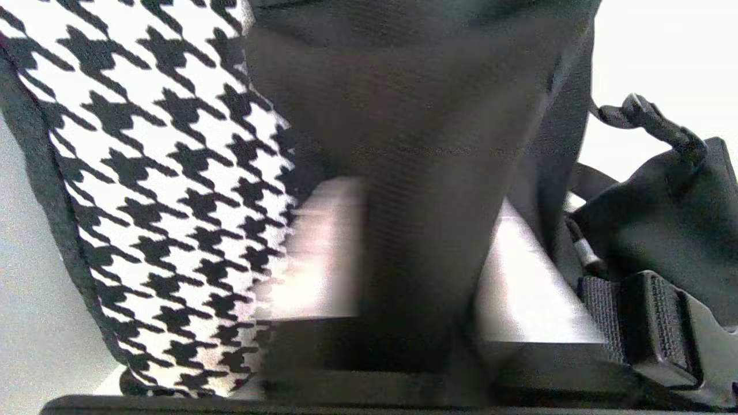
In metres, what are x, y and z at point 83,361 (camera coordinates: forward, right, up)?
(0.192, -0.148, -0.076)

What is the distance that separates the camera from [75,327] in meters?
0.186

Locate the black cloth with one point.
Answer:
(426,132)

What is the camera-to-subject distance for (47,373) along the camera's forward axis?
0.178 metres

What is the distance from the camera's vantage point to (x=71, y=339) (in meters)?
0.185

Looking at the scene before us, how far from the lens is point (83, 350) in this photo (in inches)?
7.52

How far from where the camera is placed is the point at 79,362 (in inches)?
7.48

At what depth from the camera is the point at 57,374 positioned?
0.596 feet

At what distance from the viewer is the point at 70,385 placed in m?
0.189

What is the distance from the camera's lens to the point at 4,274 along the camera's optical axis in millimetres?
154

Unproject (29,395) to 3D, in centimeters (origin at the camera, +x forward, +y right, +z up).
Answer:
(17.3, -15.9, -8.4)
